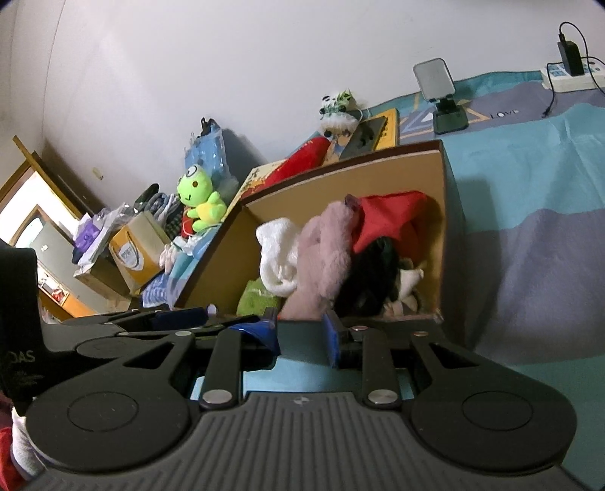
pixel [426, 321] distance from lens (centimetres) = 14.5
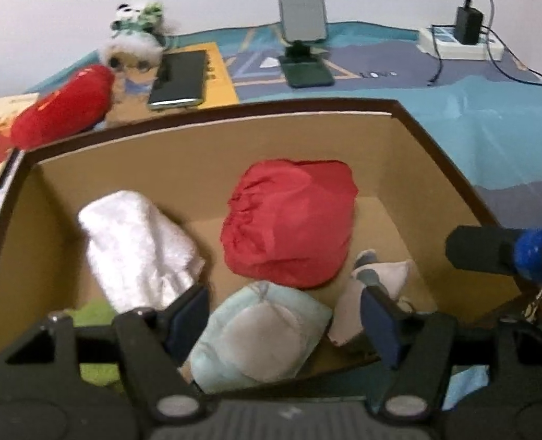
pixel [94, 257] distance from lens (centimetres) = 25.6
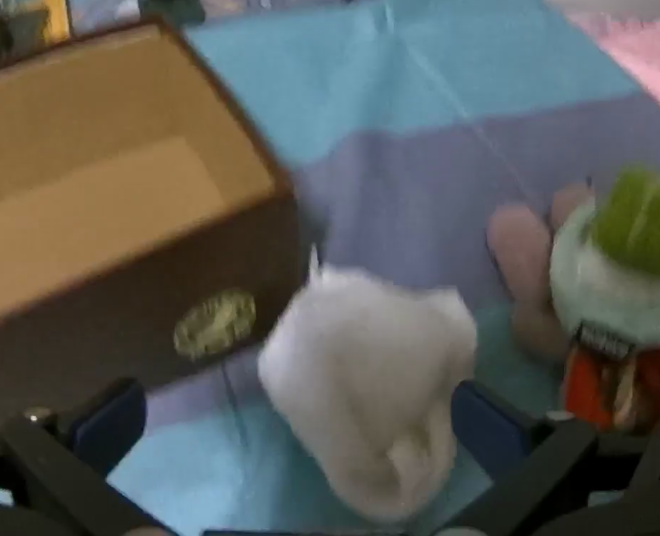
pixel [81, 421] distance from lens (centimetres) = 9.9
